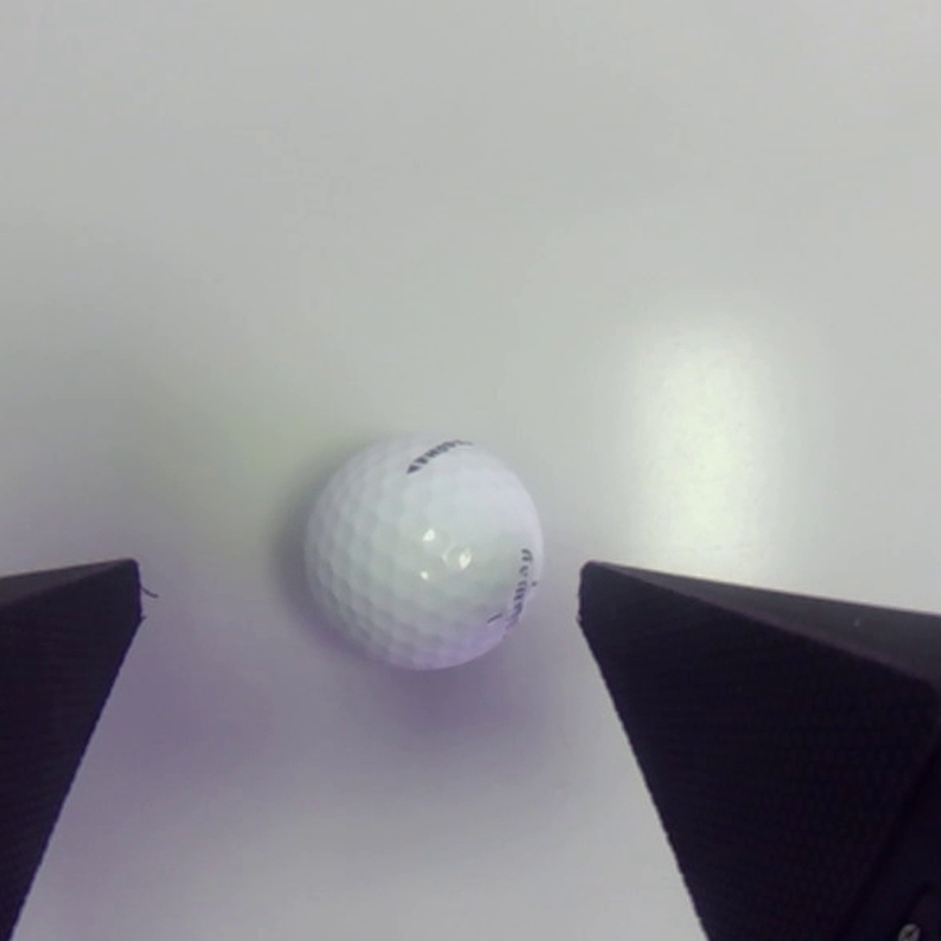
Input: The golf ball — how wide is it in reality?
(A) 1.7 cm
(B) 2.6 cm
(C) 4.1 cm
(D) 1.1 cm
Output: C
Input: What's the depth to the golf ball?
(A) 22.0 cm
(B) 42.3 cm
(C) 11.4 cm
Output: C
